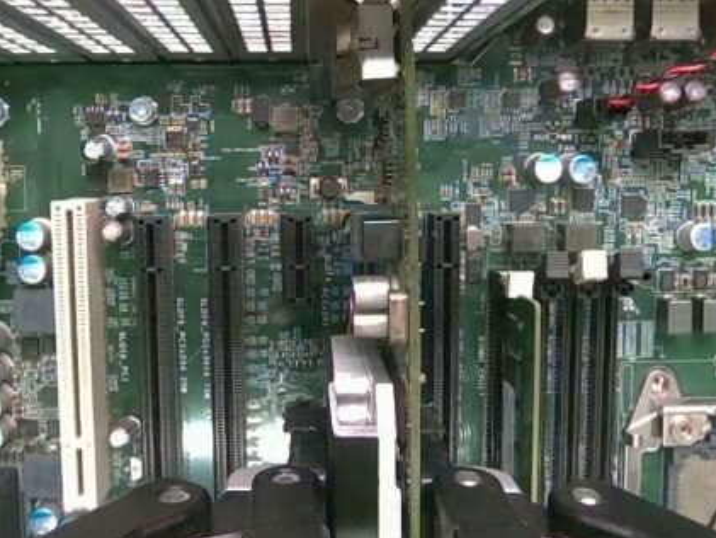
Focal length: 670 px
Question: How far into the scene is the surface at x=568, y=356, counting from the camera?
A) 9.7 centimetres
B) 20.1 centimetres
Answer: B)

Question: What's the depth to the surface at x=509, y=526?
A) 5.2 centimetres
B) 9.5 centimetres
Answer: B)

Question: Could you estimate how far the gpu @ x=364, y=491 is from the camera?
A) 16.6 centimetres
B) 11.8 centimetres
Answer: B)

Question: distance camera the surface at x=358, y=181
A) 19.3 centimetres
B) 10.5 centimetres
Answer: A)

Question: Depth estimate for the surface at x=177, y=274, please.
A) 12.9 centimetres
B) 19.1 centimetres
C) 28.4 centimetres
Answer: B)

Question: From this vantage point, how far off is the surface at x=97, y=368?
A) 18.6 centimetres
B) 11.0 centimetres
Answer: A)

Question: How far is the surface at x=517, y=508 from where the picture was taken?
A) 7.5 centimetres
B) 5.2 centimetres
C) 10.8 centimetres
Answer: C)

